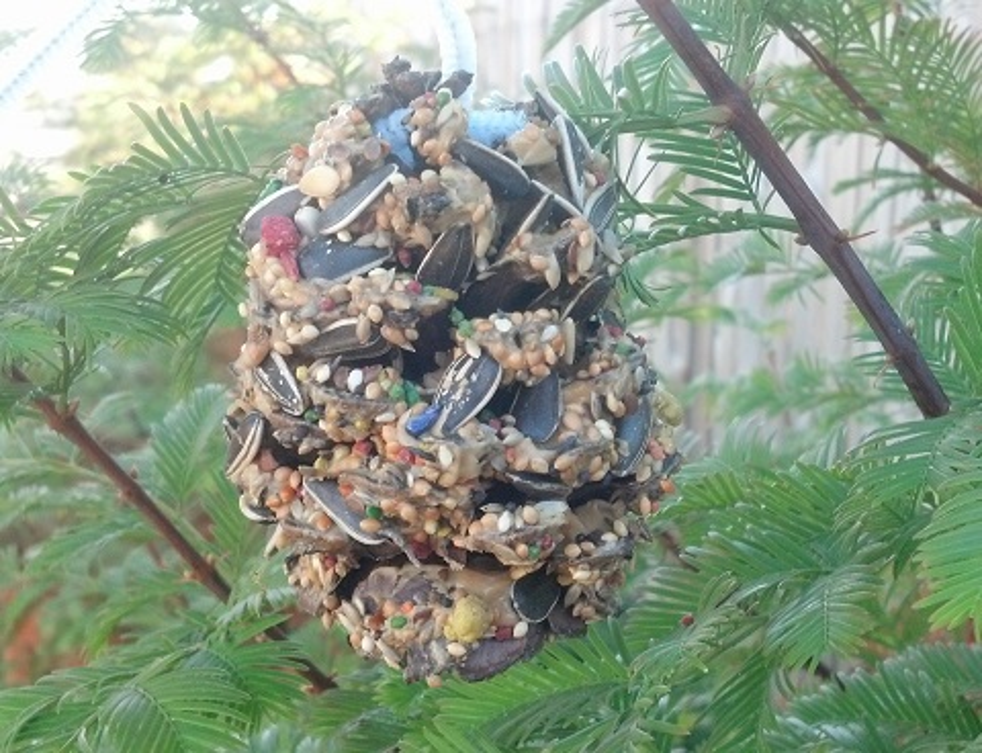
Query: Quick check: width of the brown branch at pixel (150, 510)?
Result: 0.4 cm
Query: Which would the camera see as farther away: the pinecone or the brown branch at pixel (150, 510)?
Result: the brown branch
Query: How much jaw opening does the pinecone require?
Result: 5.9 cm
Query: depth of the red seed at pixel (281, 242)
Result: 26.1 cm
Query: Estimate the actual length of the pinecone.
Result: 9.0 cm
